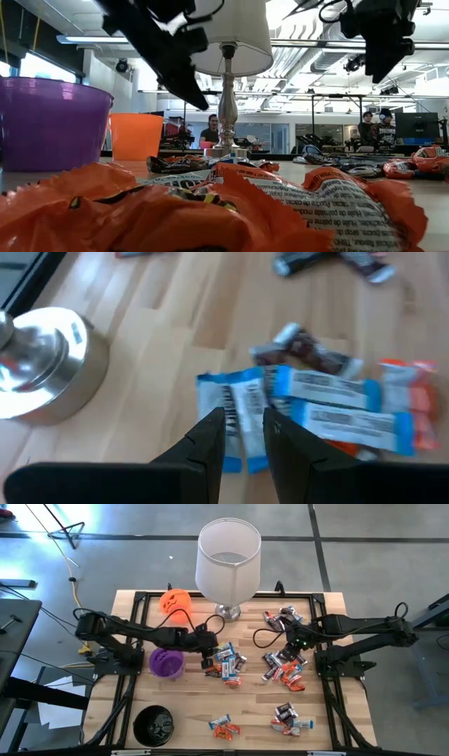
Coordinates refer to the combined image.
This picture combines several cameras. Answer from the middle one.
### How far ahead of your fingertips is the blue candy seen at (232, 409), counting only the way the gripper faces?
0.088 m

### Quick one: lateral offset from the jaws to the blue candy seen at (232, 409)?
left 0.005 m

